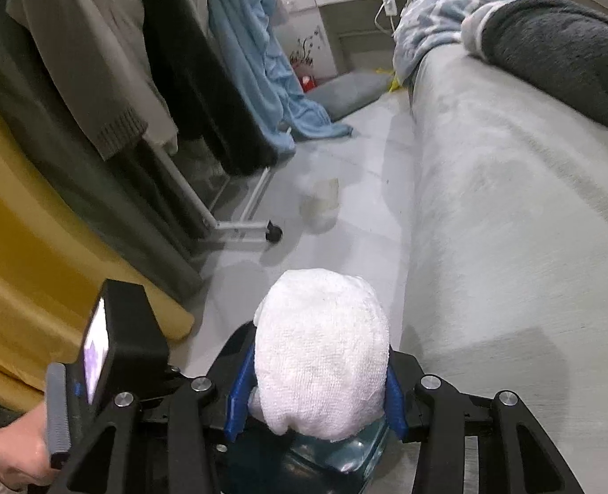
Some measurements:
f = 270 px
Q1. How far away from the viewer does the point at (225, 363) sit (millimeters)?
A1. 90

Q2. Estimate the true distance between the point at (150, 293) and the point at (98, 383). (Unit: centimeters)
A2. 56.1

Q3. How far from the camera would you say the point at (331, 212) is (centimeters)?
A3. 79.4

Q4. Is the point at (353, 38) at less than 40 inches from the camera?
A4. No

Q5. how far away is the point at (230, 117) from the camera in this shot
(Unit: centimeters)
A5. 43.2

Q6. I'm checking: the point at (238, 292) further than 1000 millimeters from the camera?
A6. No

